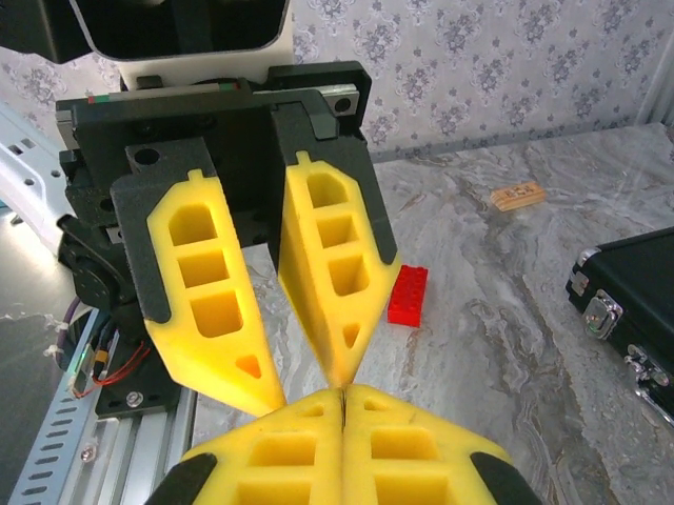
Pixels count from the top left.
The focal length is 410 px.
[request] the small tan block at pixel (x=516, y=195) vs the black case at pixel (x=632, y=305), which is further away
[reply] The small tan block sits farther back.
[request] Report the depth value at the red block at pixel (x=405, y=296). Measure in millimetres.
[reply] It's about 402 mm away.
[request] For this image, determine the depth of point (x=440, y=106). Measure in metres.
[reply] Somewhere near 0.643 m.
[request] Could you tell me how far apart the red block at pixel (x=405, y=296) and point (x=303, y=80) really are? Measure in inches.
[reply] roughly 11.5 in
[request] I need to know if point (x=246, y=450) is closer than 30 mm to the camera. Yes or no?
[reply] no
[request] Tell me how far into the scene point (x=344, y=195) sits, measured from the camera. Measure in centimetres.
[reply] The camera is 11.7 cm from point (x=344, y=195).
